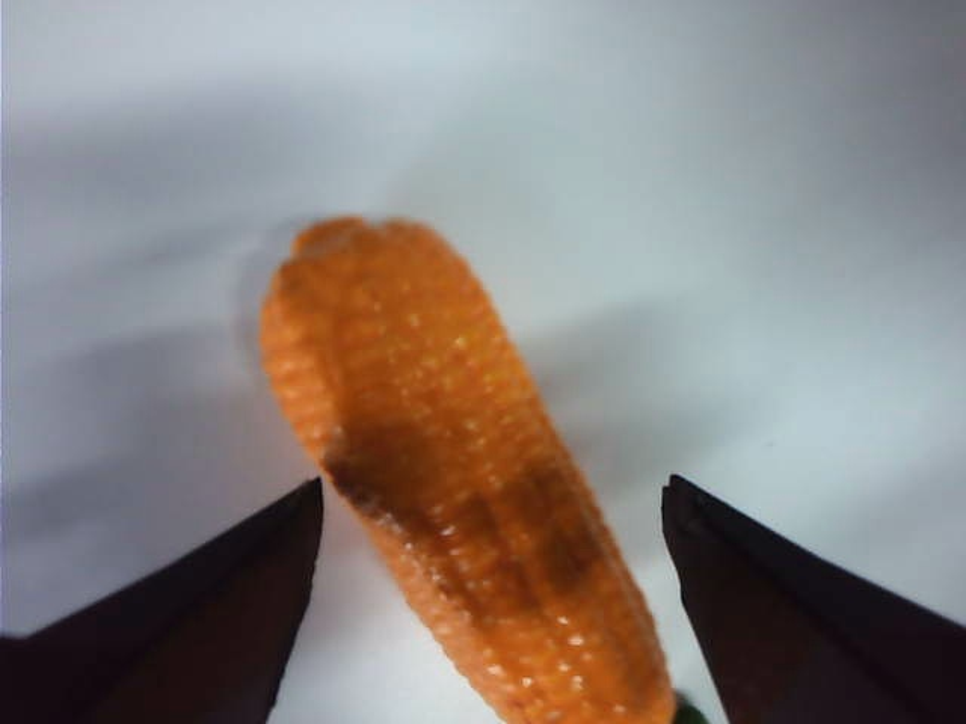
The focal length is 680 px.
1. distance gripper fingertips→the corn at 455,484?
8 mm.
